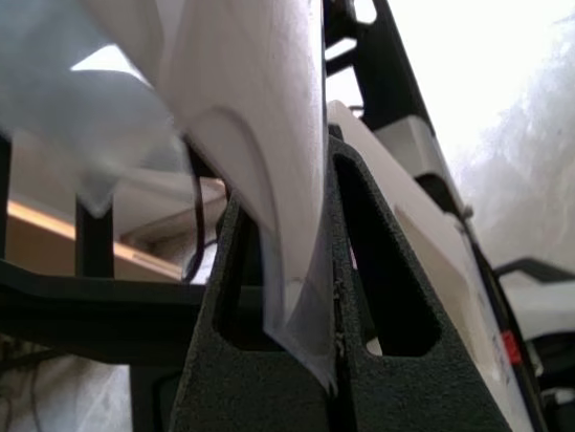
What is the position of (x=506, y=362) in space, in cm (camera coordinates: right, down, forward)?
(13.8, 9.2, 45.1)

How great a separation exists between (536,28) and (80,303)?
4.823 ft

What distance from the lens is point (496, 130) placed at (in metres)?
1.450

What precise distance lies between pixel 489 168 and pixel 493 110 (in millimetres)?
132

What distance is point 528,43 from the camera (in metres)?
1.471

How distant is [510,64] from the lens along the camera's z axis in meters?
1.478

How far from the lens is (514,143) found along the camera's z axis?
1418 millimetres

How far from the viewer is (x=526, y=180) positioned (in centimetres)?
138.3

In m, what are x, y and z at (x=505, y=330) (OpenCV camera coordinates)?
(0.143, 0.075, 0.469)

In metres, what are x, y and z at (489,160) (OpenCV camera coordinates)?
(0.414, -0.117, 1.440)

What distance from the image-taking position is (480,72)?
1.517 meters

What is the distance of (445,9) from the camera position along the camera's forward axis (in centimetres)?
162.3

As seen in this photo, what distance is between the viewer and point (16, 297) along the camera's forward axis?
0.179 meters

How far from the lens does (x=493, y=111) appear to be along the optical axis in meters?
1.467
